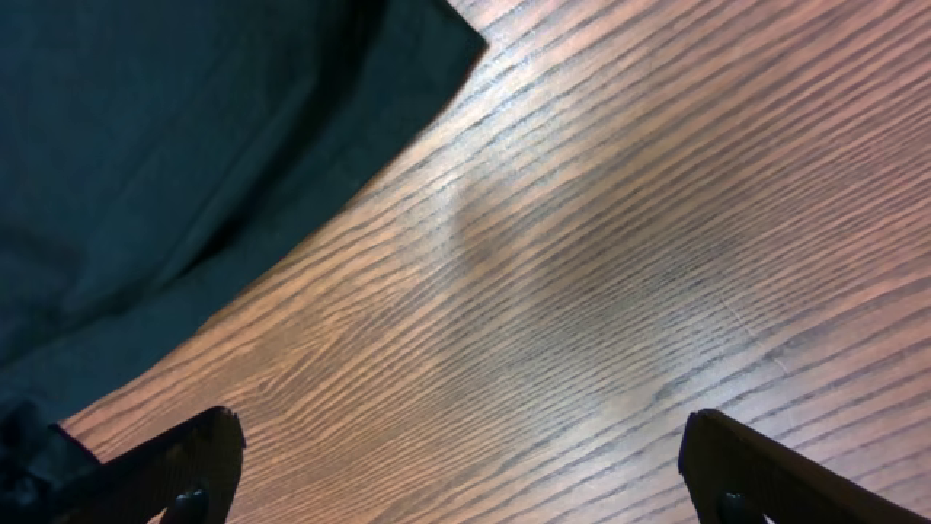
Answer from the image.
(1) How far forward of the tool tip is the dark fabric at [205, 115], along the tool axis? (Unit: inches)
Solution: 5.9 inches
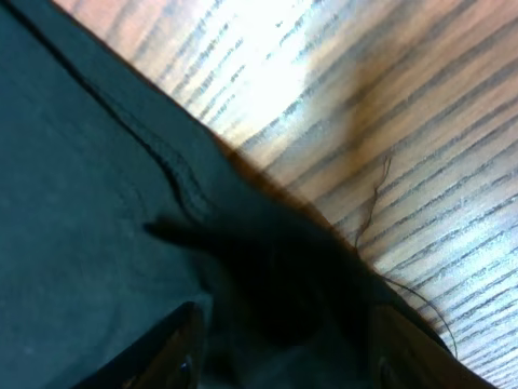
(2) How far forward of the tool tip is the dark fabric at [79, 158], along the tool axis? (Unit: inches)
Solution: 1.4 inches
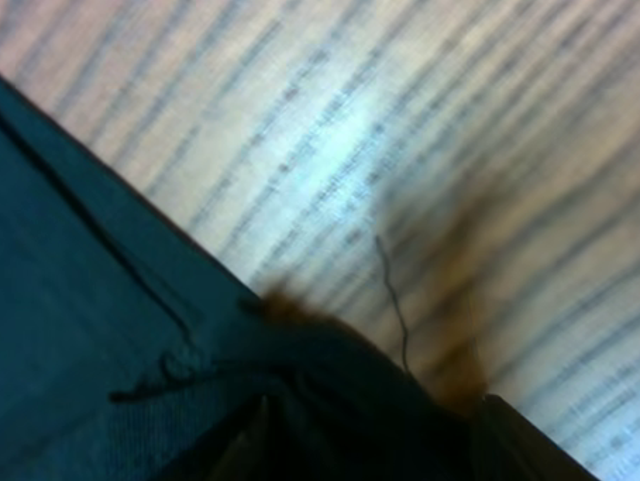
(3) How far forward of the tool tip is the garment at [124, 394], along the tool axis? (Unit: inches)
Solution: 0.6 inches
